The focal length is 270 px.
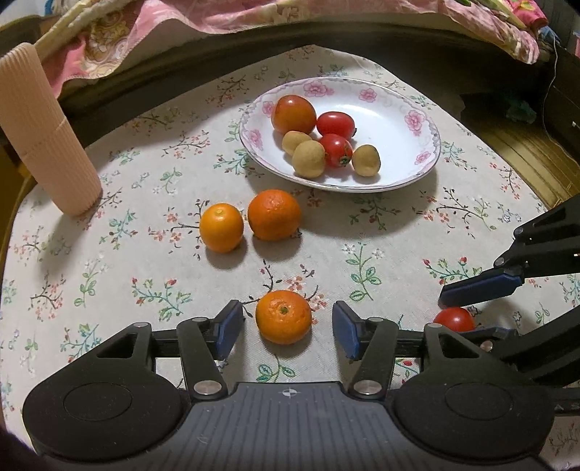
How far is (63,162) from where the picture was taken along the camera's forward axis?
0.573 ft

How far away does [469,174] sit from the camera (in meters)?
0.225

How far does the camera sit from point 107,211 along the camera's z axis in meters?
0.221

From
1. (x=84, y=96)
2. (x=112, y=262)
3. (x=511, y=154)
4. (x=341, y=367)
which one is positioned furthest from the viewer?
(x=511, y=154)

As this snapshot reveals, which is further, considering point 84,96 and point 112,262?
point 84,96

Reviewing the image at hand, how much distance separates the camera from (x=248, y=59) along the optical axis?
29.5 cm

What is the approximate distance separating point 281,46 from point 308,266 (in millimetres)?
309

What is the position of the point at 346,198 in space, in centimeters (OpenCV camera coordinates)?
(4.6, -3.7, 21.2)

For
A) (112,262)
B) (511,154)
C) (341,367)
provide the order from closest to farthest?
(341,367), (112,262), (511,154)

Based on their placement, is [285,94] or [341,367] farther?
[285,94]

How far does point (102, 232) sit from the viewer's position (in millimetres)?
208

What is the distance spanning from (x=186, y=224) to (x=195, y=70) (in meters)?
0.216

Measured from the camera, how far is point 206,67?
0.917 ft

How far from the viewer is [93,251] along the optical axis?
0.197m

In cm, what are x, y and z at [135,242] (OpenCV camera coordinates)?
(-12.8, -0.1, 20.1)

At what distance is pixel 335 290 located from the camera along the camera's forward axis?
0.573 feet

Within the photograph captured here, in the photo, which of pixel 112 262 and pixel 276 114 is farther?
pixel 276 114

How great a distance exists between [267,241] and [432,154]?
15.4 cm

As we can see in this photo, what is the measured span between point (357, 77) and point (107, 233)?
37.2 cm

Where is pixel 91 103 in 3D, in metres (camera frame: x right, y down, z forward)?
(-0.259, -0.184, 0.248)

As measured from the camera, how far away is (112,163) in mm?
262

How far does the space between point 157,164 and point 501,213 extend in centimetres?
34.9

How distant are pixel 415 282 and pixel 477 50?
713mm
